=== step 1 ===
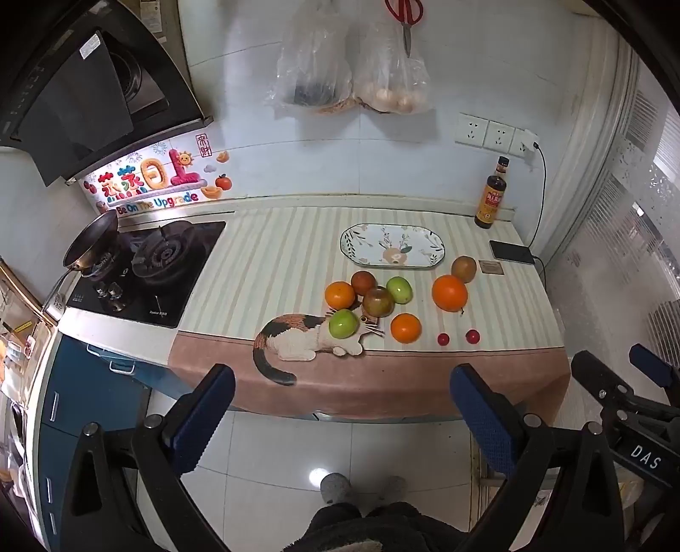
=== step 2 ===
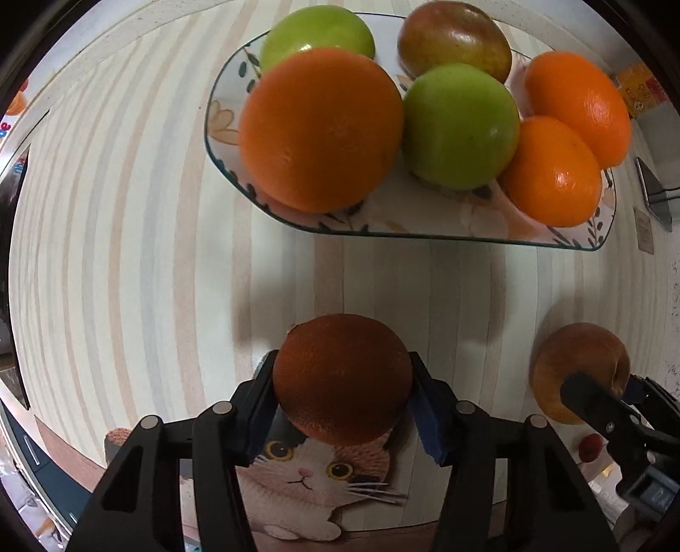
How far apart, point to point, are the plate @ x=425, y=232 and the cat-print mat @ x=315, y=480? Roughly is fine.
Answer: 6 inches
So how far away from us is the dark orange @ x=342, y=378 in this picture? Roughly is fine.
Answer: 3 inches
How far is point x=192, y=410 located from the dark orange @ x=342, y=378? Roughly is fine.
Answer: 4 inches
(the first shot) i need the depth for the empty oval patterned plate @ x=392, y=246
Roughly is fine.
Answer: 27 inches
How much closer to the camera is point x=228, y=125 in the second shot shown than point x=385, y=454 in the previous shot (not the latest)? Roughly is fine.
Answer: 36 inches
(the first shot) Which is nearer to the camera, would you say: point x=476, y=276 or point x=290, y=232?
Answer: point x=476, y=276
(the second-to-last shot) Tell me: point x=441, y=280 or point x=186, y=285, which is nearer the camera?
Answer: point x=441, y=280
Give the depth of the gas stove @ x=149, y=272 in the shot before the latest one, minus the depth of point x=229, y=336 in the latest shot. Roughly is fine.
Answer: 20 inches
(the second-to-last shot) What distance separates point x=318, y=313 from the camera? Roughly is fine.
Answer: 23 inches
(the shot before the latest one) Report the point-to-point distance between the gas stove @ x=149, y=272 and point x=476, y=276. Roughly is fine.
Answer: 37 inches
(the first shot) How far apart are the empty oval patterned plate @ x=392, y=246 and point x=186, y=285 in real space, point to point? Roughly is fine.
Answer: 23 inches
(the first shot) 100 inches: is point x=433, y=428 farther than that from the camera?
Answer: no
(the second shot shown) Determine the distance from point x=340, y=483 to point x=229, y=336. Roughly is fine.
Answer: 4 inches
